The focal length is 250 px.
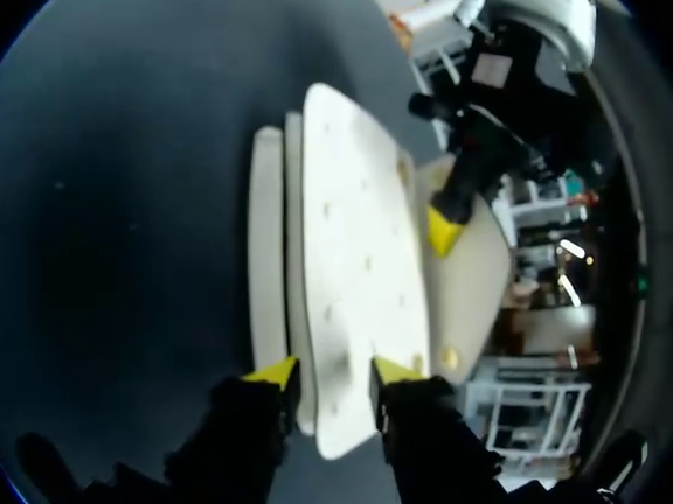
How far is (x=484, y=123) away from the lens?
0.122m

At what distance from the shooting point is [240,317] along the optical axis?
134 millimetres

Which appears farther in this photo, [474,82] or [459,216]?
[459,216]

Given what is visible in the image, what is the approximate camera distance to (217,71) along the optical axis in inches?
5.32

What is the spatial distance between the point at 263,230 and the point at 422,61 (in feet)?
13.591

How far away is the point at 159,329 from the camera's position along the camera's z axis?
0.325ft

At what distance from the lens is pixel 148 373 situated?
89 mm

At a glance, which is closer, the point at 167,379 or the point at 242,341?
the point at 167,379

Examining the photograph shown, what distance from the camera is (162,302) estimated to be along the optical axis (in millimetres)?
103

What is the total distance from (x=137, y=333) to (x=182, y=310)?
0.029 meters

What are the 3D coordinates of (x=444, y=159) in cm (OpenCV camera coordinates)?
(9.0, -7.9, 18.6)

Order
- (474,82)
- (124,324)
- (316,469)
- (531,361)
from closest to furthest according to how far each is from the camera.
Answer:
(124,324), (474,82), (316,469), (531,361)

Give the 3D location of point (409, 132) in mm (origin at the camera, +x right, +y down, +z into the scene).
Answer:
(115, -191, 351)

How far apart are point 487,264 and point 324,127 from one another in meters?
0.138

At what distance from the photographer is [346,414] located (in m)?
0.112

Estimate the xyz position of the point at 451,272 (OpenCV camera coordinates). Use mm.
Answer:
(91, 15, 181)

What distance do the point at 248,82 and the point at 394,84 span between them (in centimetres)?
30.7

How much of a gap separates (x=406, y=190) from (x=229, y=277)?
139 millimetres

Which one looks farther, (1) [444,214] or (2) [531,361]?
(2) [531,361]

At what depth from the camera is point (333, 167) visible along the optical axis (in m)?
0.126

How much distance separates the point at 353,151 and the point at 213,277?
10.9 centimetres

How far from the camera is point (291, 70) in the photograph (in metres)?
0.188

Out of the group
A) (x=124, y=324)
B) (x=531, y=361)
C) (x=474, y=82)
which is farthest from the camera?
(x=531, y=361)
